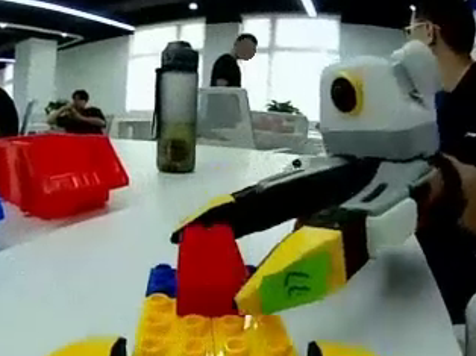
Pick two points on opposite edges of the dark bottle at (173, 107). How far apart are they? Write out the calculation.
Actual size: about 7.6 cm
Edge pixels: (155, 107), (197, 107)
Apparent size = 197 - 155 = 42 px
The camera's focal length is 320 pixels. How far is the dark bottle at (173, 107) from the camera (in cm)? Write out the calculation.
Distance = focal length * actual size / apparent size = 320 * 7.6 / 42 = 57.9 cm
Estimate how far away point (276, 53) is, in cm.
457.3
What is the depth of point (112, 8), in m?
4.355
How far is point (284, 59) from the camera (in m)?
4.550
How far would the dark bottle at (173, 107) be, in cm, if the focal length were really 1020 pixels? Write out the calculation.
Distance = focal length * actual size / apparent size = 1020 * 7.6 / 42 = 184.6 cm
